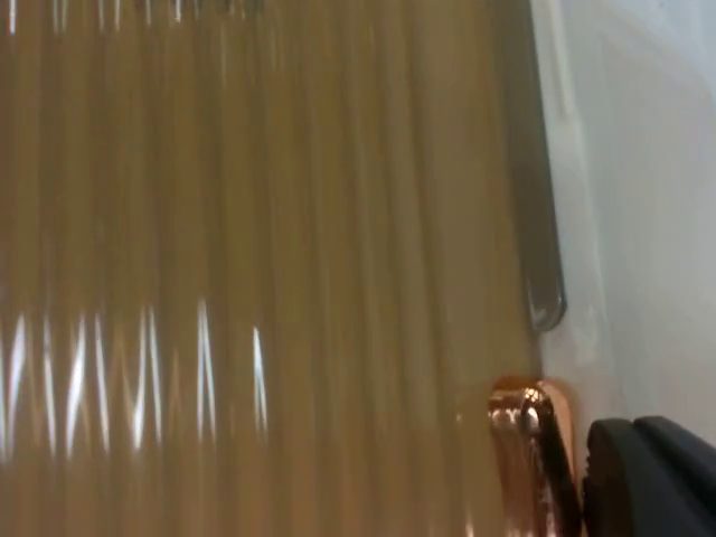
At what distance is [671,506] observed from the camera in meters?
0.088

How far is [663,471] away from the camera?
0.319ft

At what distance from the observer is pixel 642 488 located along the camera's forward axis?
9.3cm

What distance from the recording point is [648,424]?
114mm

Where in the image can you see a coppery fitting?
(526,449)

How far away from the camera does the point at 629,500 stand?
9.1cm
